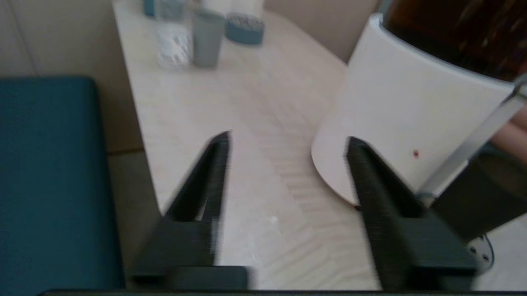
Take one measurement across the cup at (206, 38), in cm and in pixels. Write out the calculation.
Real span ≈ 6.9 cm
Edge pixels: (193, 38), (222, 38)
Span in pixels = 222 − 193 = 29 px
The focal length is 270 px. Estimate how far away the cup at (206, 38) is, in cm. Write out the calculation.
Depth = focal length × real span ÷ span in pixels = 270 × 6.9 ÷ 29 = 64.2 cm
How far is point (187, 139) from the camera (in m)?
0.467
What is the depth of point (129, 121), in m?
1.390
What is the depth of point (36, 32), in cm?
96.8
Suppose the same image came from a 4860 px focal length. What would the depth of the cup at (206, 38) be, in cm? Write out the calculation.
Depth = focal length × real span ÷ span in pixels = 4860 × 6.9 ÷ 29 = 1156.3 cm
